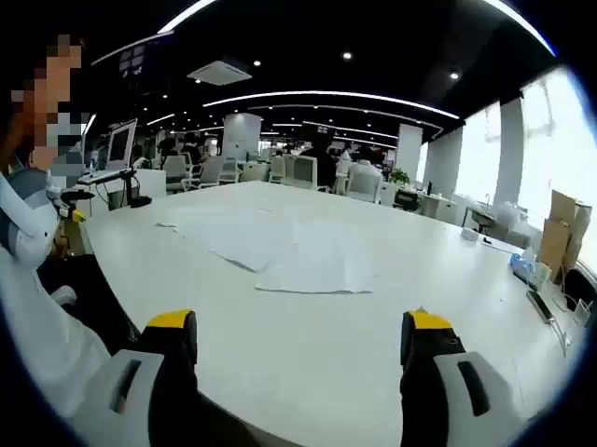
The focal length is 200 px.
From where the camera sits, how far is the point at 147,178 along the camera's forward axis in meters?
1.737

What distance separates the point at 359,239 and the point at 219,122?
6.111 m

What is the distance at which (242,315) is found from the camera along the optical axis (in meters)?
0.239

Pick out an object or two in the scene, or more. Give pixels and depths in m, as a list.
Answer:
- papers (280, 247): 0.442 m
- table (317, 372): 0.168 m

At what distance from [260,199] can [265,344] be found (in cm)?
71.6

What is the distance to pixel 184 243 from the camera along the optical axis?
0.396m

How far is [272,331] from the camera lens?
0.221 m

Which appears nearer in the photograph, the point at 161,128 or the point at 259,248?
the point at 259,248

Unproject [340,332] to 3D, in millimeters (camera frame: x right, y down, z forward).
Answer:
(54, 141, 227)

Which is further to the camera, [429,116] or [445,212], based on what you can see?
[429,116]

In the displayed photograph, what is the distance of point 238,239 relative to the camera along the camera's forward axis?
0.454 m

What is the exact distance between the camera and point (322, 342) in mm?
212

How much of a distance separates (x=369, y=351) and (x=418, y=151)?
6170 mm

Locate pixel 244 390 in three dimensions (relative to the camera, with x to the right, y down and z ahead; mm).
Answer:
(-53, 162, 137)

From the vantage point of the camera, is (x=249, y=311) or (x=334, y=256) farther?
(x=334, y=256)

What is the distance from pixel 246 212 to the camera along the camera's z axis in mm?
654

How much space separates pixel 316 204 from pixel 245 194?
1.143ft

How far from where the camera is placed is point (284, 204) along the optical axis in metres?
0.820
